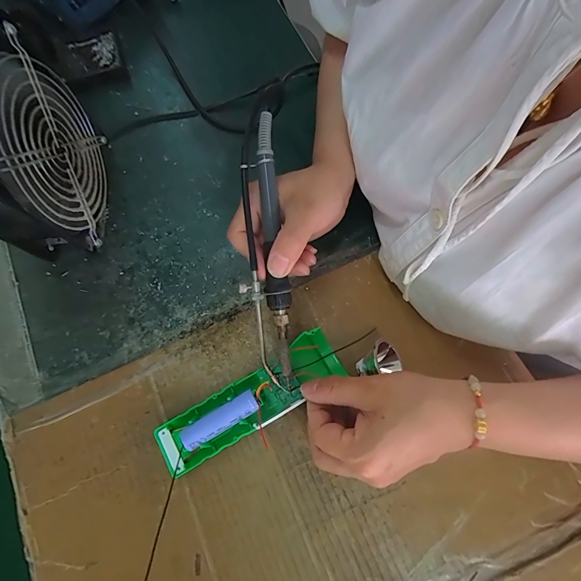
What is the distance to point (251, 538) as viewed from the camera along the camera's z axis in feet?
0.885

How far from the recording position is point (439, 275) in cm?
24.7

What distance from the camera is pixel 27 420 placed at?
294mm

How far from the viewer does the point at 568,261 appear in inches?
7.24

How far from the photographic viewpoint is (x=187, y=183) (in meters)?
0.368

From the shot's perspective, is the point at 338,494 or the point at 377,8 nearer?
the point at 377,8

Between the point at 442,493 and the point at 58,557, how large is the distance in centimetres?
30.1

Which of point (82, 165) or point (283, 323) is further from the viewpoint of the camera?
point (82, 165)

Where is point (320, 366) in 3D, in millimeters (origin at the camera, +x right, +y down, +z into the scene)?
(25, 63, 287)

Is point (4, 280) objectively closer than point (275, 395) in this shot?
No

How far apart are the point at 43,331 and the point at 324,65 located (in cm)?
35.8

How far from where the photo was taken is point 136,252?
1.135 ft

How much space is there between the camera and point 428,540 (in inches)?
10.39

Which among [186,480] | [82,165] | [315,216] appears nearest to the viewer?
[315,216]

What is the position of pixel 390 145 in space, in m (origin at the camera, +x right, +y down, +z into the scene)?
(0.069, -0.101, 0.241)

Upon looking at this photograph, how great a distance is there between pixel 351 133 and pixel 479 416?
218mm

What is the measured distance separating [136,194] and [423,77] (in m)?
0.287

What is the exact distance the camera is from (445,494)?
27.3 cm

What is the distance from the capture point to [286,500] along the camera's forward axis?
0.277 metres

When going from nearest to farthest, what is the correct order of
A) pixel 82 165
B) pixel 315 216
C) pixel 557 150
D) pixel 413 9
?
pixel 557 150 → pixel 413 9 → pixel 315 216 → pixel 82 165

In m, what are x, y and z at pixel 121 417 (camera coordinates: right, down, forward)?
(-0.144, 0.108, 0.297)

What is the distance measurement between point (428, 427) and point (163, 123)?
1.272 feet

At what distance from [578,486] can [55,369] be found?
444 millimetres
